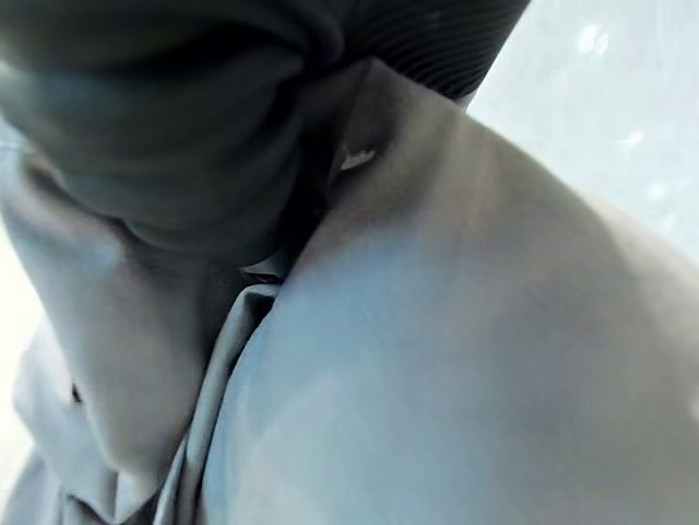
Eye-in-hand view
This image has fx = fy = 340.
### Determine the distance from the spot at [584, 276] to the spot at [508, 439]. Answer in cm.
4.2 cm

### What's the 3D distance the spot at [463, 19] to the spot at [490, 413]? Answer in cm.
8.3 cm

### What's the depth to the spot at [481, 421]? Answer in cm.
7.7 cm

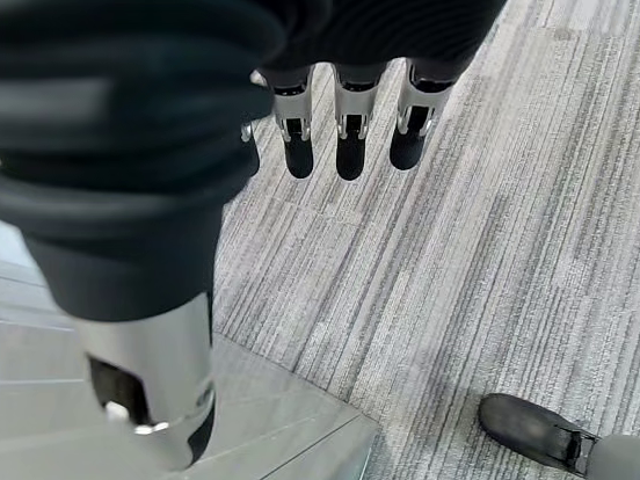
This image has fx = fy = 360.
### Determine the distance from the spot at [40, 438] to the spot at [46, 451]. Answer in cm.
0.8 cm

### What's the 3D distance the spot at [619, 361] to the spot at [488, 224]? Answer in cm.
24.2 cm

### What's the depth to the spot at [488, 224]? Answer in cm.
57.5 cm

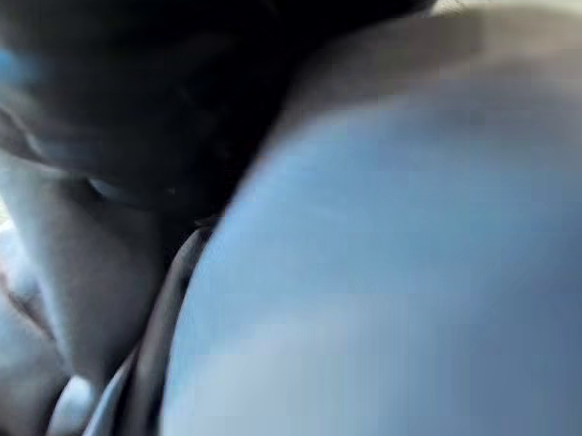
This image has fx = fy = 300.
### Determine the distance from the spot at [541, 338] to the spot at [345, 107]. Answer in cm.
5.7 cm

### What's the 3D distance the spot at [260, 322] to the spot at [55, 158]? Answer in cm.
6.0 cm

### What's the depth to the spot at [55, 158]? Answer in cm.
6.7 cm

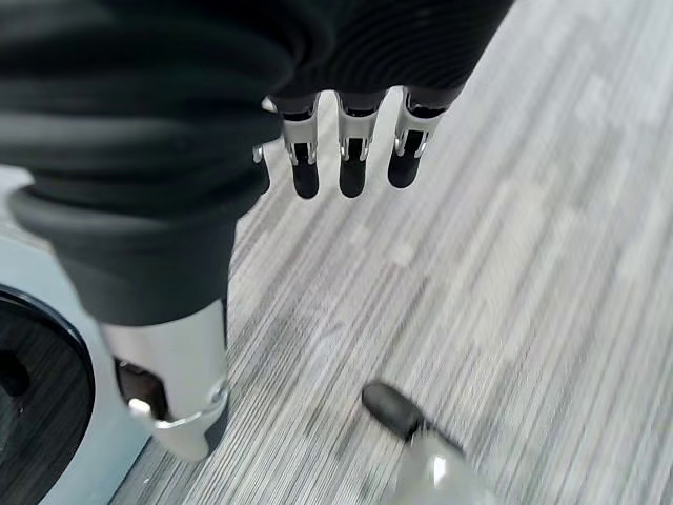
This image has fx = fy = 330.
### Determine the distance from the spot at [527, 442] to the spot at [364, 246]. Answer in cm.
42.4 cm

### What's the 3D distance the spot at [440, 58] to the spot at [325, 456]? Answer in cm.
61.7 cm

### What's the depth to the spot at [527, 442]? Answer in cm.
52.2 cm

